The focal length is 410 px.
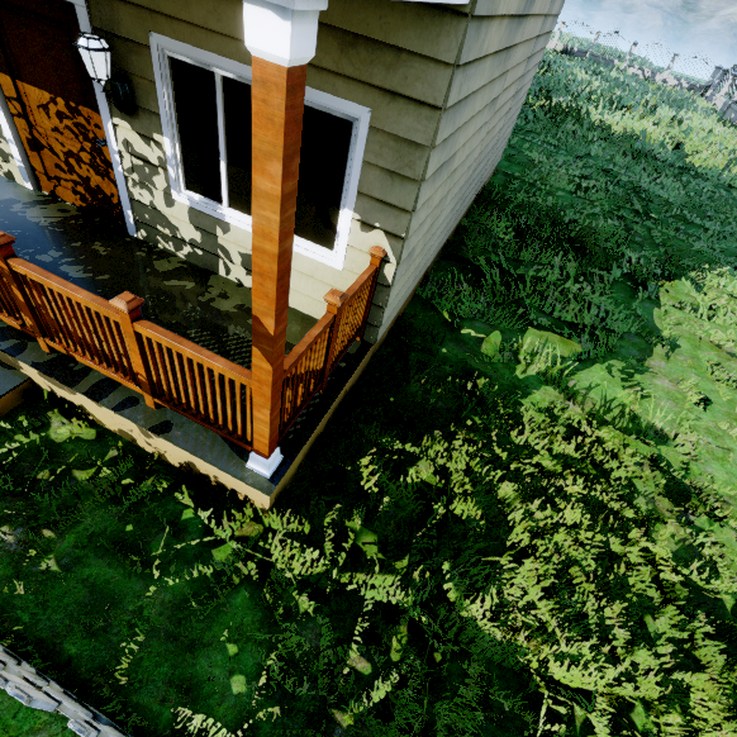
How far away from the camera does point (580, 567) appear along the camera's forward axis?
3.39 m

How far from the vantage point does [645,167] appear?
13.1 metres

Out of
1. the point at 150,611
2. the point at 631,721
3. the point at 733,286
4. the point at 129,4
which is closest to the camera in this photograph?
the point at 150,611

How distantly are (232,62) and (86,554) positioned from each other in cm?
381

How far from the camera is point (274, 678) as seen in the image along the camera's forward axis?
8.37ft

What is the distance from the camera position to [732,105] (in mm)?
25724

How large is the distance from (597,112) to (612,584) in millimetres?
20582

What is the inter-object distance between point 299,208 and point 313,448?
2241mm

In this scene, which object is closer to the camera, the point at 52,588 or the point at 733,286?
the point at 52,588

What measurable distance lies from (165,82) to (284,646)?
4.54 m

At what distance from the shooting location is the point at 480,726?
2650 mm

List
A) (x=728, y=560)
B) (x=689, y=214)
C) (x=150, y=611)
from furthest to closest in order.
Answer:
(x=689, y=214)
(x=728, y=560)
(x=150, y=611)

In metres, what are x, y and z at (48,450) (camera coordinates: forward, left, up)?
(3.28, 2.60, -0.66)

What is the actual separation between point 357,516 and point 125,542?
1.72 metres

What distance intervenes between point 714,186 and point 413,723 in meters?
18.2

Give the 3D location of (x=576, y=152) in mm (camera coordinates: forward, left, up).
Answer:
(13042, -6707, 6963)

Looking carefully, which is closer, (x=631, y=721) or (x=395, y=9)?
(x=395, y=9)

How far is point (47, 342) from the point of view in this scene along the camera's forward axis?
11.0 feet

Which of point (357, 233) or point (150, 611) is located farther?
point (357, 233)

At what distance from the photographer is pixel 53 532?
9.49 ft

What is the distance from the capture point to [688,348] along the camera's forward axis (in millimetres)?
6320

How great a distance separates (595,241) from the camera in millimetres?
8428

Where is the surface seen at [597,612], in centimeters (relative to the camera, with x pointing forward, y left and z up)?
(304, -169, -180)
